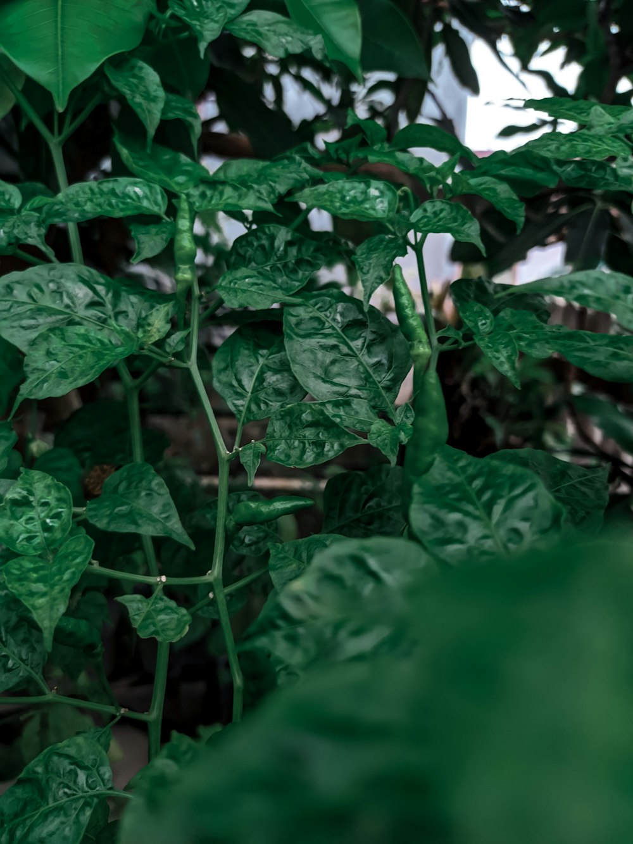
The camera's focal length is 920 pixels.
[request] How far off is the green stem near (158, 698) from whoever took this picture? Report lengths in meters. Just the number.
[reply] 0.444
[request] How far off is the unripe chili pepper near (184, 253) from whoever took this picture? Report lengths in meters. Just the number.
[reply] 0.431
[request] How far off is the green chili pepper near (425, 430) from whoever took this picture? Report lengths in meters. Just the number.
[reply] 0.375
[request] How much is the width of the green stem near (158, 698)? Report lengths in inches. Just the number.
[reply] 0.2
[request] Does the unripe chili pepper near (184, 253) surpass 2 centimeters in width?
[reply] No
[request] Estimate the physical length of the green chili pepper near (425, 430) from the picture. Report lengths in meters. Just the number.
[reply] 0.059
